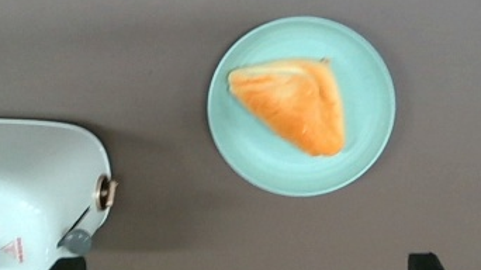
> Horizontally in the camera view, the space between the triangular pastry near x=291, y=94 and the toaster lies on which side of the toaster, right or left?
right
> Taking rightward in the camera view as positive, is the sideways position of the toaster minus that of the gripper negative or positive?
negative
